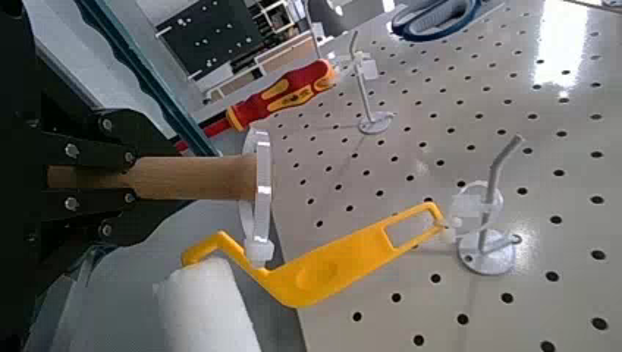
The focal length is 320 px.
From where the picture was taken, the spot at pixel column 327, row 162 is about 32.4 cm away.
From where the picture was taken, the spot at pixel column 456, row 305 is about 19.3 cm away.
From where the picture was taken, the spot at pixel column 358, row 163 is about 30.6 cm away.
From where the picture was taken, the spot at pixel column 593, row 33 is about 30.6 cm away.
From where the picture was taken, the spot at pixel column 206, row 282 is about 16.1 cm away.
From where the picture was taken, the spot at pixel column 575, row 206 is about 20.6 cm away.
